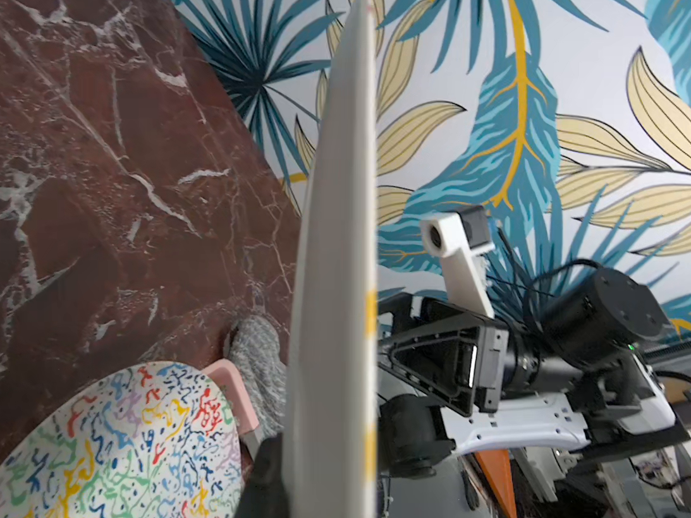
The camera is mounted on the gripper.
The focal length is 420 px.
Estimate the true distance between pixel column 77, row 79 and pixel column 21, row 267. I need it in mm. Tell me briefly.
Answer:
Just about 232 millimeters.
Camera-to-pixel column 122, row 17 range (mm)? Tell me briefly.
Answer:
Somewhere near 545 millimeters.
Which lies at a shorter distance from the camera: pixel column 299, row 501 or pixel column 566, row 398? Tell me briefly.
Answer:
Looks like pixel column 299, row 501.
Is pixel column 21, row 267 at a shallower depth than pixel column 77, row 79? (Y/N)
Answer:
Y.
Camera-wise, pixel column 404, row 263 or pixel column 486, row 322, which is closer? Tell me briefly.
Answer:
Going with pixel column 486, row 322.
